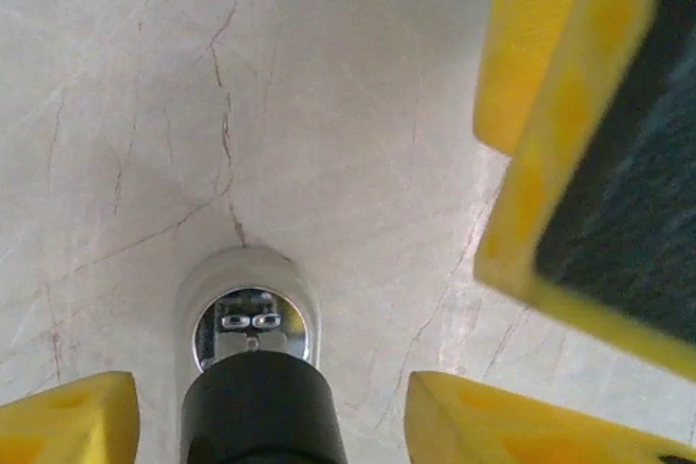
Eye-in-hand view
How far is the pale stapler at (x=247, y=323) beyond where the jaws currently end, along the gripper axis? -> 3.6 centimeters in the pointing direction.
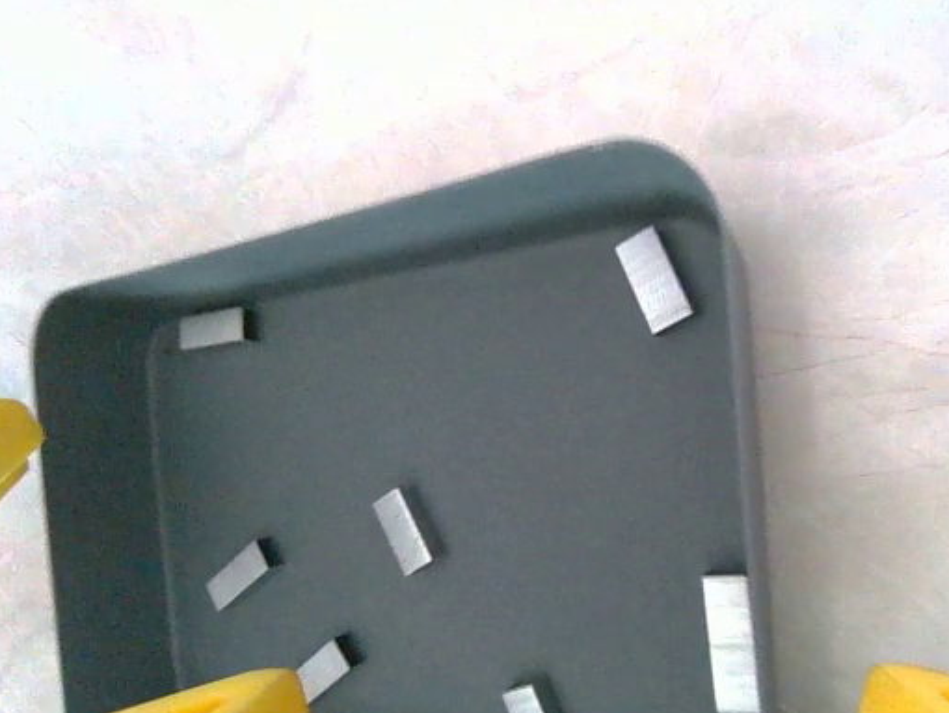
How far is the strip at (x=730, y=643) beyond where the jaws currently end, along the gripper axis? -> 7.8 centimeters in the pointing direction.
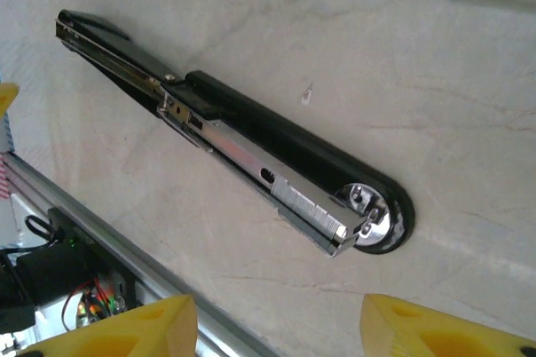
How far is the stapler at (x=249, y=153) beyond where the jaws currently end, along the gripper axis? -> 8.5 centimeters in the pointing direction.
